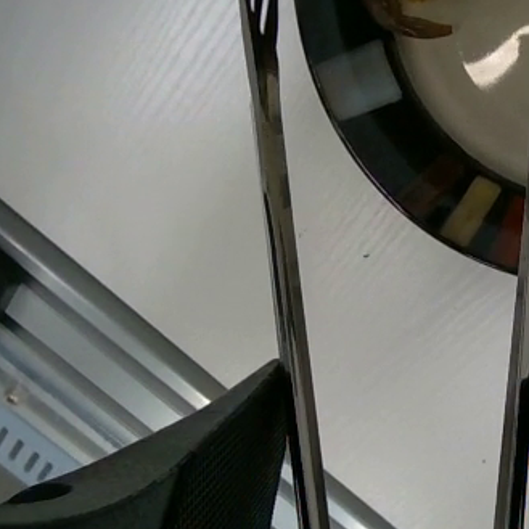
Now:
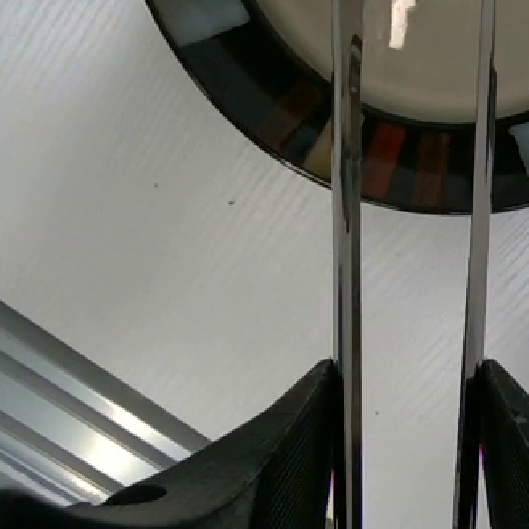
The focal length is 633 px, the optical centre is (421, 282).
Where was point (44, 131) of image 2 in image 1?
[207, 181]
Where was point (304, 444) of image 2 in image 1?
on the gripper
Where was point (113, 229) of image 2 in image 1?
[258, 271]
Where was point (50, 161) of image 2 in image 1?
[209, 208]
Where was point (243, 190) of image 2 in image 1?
[378, 245]
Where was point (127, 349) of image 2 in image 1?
hidden
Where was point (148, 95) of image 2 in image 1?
[301, 155]
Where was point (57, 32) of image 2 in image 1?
[227, 97]
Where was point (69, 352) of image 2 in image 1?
[208, 377]
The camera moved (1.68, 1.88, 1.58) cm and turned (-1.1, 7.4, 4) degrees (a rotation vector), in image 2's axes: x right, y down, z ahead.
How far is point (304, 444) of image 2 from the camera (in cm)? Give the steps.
Match in image 1: it moves with the camera, so can't triangulate
Estimated depth ≈ 9.8 cm
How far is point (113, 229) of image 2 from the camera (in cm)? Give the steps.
Match in image 1: (258, 271)
Lens distortion: small
With the camera's turn undone = (258, 271) rotated by (1.1, -7.4, -4) degrees = (166, 273)
Disparity in x = 166 - 113 = 53 px
Pixels from centre = 166 - 421 = -255 px
Depth = (focal length * move right - pixels from centre * move ahead) / disparity = (633 * 1.68 - (-255) * 1.58) / 53 = (1063.44 - (-402.9)) / 53 = 1466.34 / 53 = 27.7 cm
